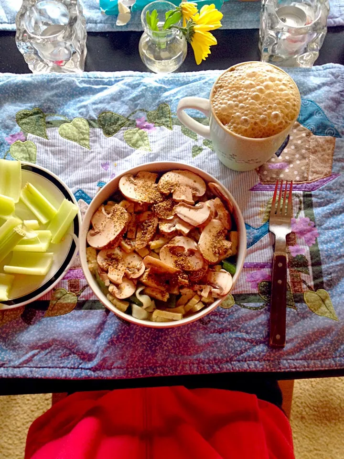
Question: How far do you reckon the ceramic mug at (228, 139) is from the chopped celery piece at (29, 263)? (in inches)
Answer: 9.3

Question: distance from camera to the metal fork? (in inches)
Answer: 22.6

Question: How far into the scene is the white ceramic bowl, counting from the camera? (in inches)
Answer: 21.7

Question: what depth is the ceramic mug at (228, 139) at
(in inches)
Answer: 20.8

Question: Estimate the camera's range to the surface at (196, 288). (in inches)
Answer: 20.4

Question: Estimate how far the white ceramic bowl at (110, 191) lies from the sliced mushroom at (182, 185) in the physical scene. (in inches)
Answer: 2.9

